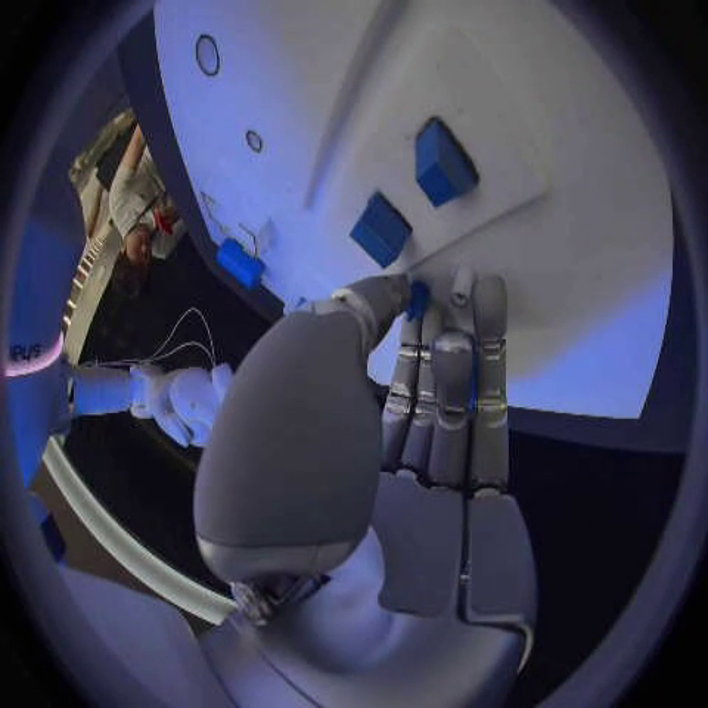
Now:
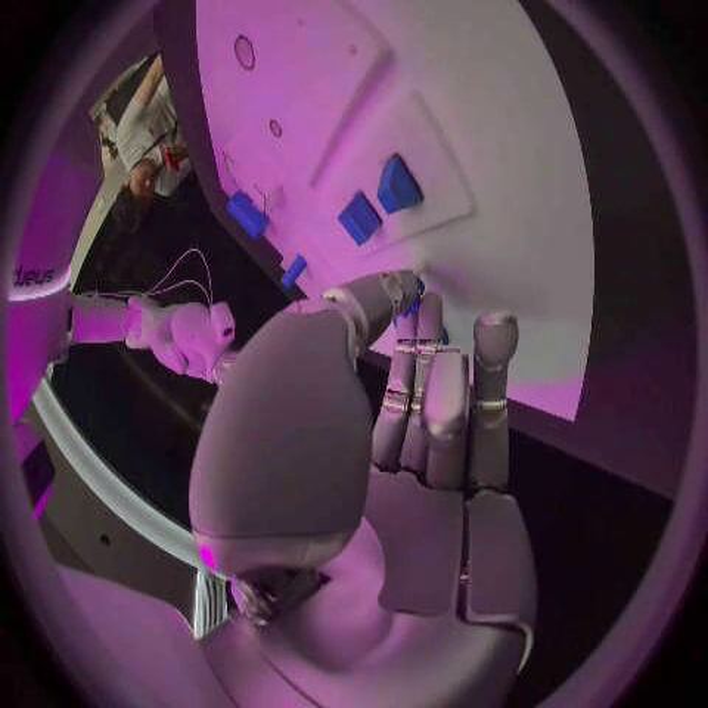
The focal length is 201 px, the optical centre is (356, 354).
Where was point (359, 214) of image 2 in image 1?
[380, 223]
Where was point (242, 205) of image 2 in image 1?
[233, 253]
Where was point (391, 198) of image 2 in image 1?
[437, 180]
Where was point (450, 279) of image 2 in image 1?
[506, 290]
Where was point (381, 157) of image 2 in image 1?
[408, 130]
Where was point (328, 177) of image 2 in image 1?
[328, 189]
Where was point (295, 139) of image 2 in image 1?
[280, 145]
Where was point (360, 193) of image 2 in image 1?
[378, 195]
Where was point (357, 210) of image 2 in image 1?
[377, 218]
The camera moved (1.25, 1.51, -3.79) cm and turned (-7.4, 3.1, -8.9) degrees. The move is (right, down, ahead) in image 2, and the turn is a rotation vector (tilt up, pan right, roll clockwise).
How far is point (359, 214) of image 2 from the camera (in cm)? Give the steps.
In image 1: (380, 223)
Lens distortion: too large to triangulate
Depth by eye ≈ 11.0 cm
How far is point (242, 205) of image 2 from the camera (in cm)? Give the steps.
In image 1: (233, 253)
Lens distortion: too large to triangulate
Depth by eye ≈ 22.6 cm
